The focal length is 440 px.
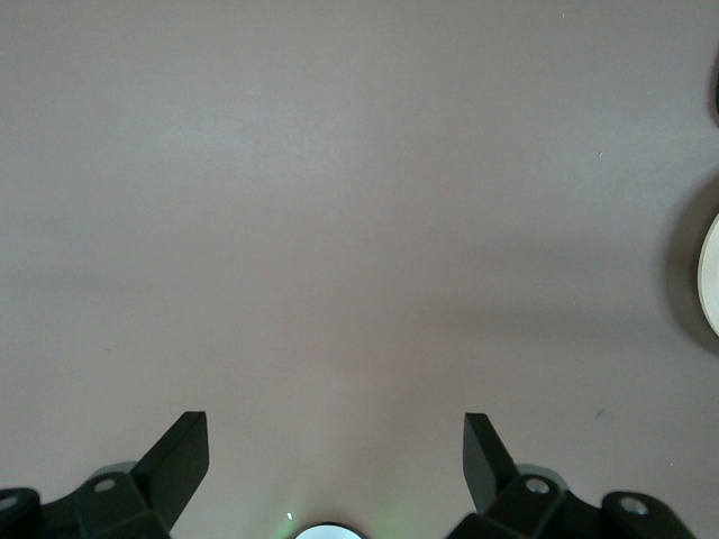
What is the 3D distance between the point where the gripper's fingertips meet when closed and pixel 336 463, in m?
0.578

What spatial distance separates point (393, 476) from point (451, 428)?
123 mm

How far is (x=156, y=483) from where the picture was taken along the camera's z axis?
0.116 metres

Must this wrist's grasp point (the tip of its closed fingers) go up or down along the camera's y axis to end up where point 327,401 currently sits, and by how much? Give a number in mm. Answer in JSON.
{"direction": "down", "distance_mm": 134}

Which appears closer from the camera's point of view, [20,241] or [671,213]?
[671,213]

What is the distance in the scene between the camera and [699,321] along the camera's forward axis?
608 mm

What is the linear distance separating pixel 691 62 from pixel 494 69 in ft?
0.799

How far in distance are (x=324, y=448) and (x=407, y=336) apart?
228mm

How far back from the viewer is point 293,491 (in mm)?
706

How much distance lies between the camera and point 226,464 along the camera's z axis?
70.6 centimetres

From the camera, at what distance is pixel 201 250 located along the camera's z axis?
64.0cm

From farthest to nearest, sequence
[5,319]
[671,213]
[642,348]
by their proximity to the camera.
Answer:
[5,319] → [642,348] → [671,213]

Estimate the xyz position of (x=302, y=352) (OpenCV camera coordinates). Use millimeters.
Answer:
(-91, 117, 658)

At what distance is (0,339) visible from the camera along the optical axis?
69.3 centimetres

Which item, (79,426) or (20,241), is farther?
(79,426)

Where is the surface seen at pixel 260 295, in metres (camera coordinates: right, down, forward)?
(-0.153, 0.032, 0.647)

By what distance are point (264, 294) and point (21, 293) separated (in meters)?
0.389

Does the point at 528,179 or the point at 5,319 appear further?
the point at 5,319

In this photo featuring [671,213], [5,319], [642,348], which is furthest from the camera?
[5,319]

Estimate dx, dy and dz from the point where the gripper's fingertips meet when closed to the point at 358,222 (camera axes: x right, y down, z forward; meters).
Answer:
(0.005, -0.135, 0.450)

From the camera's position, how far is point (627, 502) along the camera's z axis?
9.7cm

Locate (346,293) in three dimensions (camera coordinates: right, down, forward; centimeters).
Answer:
(-2.4, 2.8, 63.6)

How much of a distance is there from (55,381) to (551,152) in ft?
2.728

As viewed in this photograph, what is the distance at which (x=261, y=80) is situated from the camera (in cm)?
58.8

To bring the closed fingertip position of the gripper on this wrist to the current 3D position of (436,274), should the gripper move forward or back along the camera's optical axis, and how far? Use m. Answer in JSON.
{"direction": "forward", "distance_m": 0.456}

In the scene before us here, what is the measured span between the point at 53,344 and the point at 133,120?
1.239 ft

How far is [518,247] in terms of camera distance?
60.6cm
